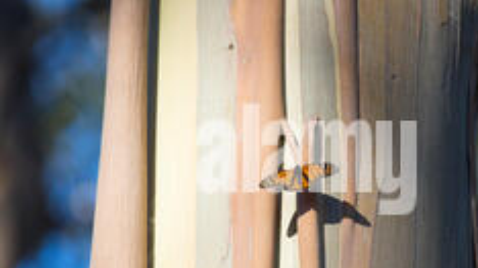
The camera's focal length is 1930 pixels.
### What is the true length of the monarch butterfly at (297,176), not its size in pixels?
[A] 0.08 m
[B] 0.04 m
[A]

